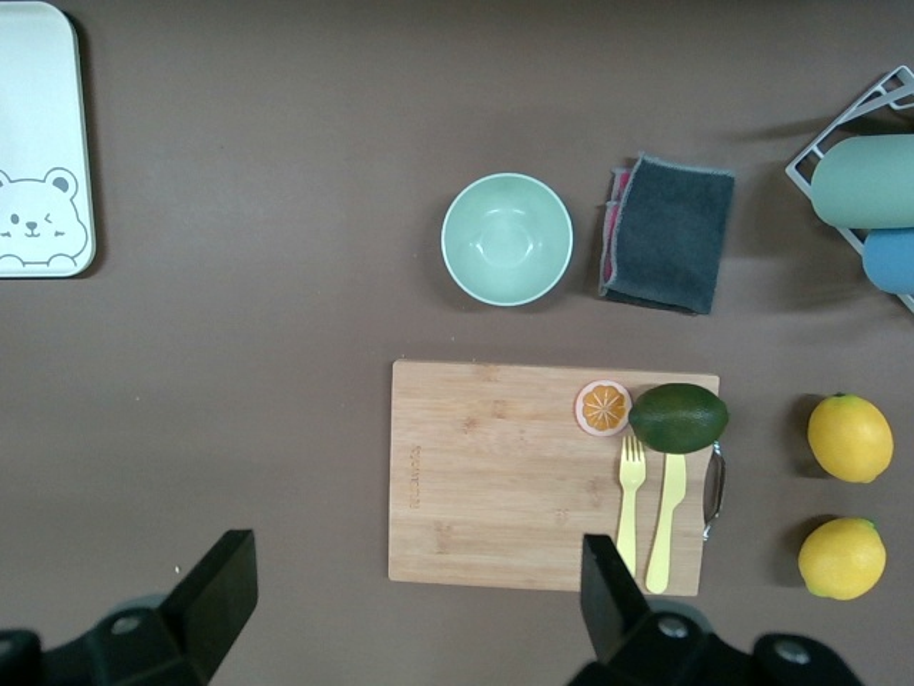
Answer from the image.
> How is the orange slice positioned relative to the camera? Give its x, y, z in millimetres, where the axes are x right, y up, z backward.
[145, -56, -555]
